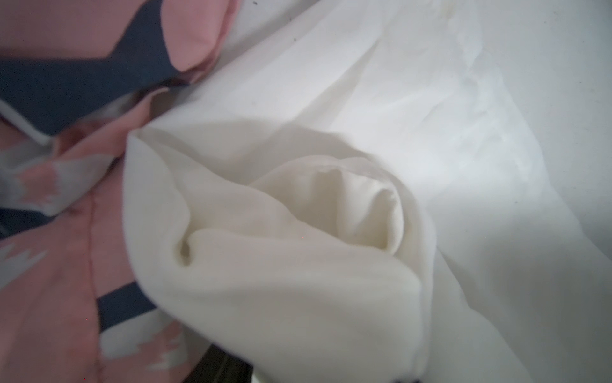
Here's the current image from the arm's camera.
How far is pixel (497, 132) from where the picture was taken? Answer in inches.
That's 5.0 in.

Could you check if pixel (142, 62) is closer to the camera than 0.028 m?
nope

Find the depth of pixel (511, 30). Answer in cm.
12.9 cm.

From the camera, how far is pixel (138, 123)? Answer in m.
Maybe 0.077 m.

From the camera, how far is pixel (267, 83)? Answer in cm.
Roughly 8.9 cm from the viewpoint.

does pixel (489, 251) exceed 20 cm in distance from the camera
nope

